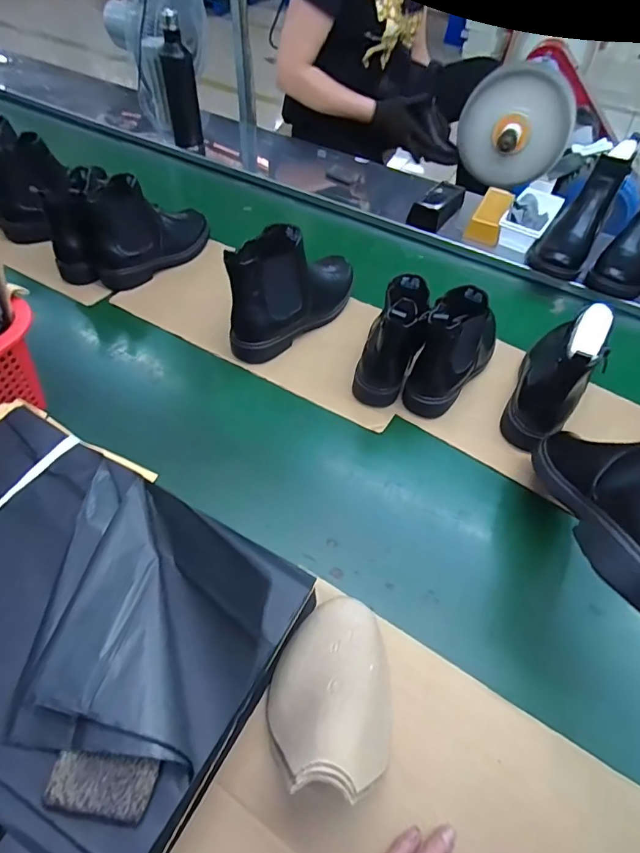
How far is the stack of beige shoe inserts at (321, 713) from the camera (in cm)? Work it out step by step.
Endpoints: (347, 596), (347, 801)
Physical span ≈ 17.1 cm
Span in pixels = 801 - 596 = 205 px
Focal length ≈ 460 px
Depth = focal length * physical span / span in pixels = 460 * 17.1 / 205 = 38.4 cm
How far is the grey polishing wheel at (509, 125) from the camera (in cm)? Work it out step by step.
Endpoints: (512, 63), (512, 190)
Physical span ≈ 31.1 cm
Span in pixels = 190 - 63 = 127 px
Depth = focal length * physical span / span in pixels = 460 * 31.1 / 127 = 112.6 cm
